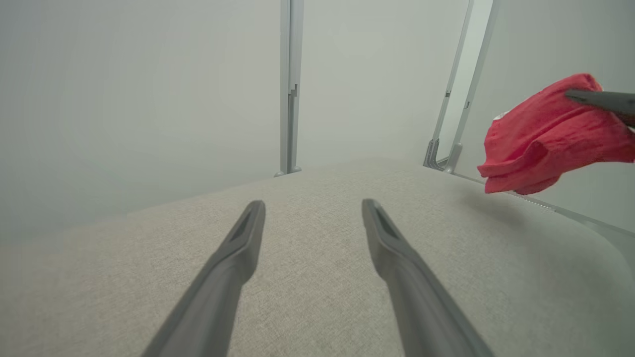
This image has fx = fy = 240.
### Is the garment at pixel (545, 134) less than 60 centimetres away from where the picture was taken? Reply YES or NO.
YES

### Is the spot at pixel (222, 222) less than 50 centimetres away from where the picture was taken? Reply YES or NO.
YES

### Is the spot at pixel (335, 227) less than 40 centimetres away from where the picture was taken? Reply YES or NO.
YES

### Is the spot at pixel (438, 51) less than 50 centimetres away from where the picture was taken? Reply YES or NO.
NO

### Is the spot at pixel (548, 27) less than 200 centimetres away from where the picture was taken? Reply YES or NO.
YES

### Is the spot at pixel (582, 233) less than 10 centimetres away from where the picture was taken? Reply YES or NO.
NO

